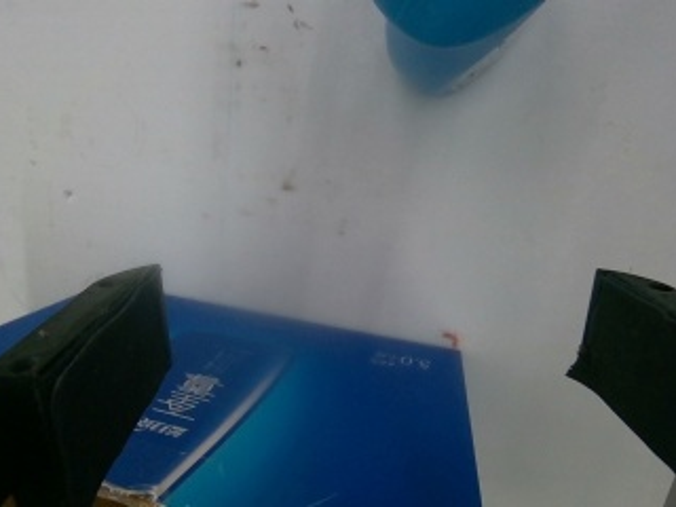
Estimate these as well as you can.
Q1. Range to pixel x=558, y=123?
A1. 24.3 cm

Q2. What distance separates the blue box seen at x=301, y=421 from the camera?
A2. 19.3 cm

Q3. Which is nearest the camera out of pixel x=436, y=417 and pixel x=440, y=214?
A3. pixel x=436, y=417

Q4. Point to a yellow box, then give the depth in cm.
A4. yellow box not visible

